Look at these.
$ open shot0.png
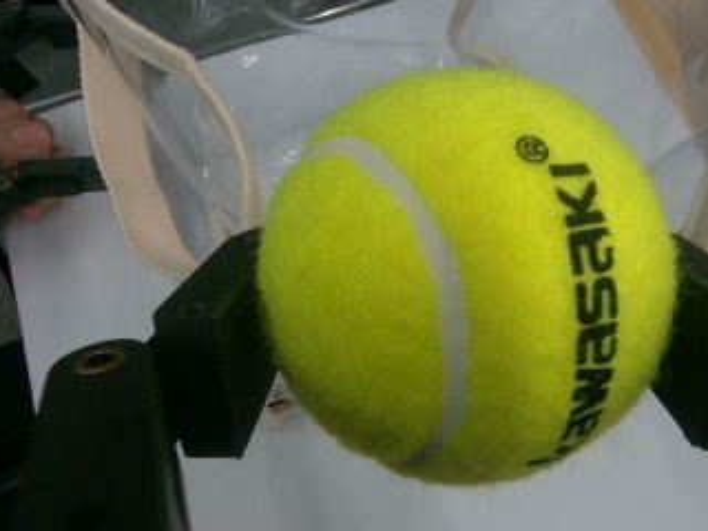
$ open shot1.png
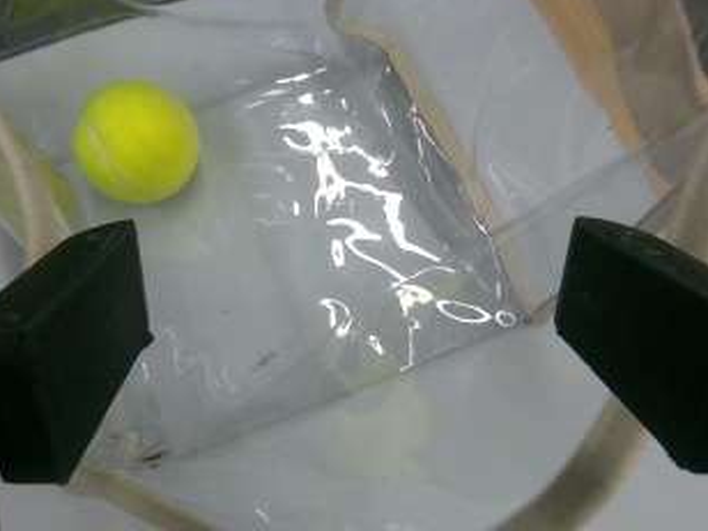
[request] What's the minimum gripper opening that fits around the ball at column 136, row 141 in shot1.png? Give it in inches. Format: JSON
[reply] {"answer_in": 2.5}
